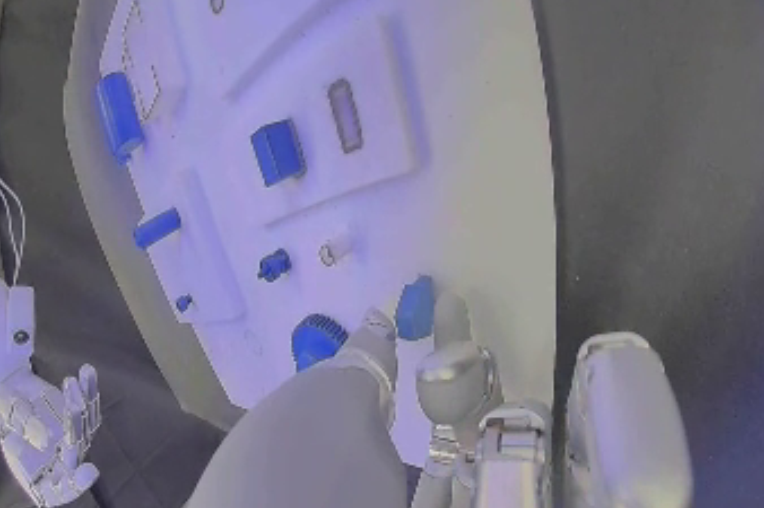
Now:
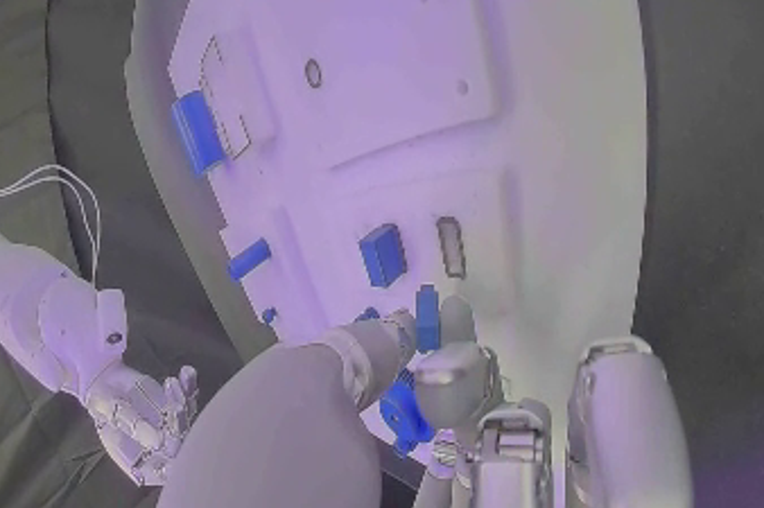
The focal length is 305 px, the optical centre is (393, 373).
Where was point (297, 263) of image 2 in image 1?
[207, 225]
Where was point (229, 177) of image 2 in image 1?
[146, 156]
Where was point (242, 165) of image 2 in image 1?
[157, 136]
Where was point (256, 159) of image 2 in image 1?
[169, 122]
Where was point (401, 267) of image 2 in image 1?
[298, 164]
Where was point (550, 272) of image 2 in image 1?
[449, 107]
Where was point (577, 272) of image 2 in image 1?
[477, 95]
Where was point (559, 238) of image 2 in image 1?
[451, 64]
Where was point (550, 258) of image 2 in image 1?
[446, 91]
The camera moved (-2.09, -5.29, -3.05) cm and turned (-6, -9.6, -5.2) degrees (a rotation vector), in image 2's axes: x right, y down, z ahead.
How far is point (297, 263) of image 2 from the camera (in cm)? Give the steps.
In image 1: (207, 225)
Lens distortion: too large to triangulate
Estimated depth ~ 24.6 cm
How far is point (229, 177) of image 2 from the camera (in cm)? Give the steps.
In image 1: (146, 156)
Lens distortion: too large to triangulate
Estimated depth ~ 25.6 cm
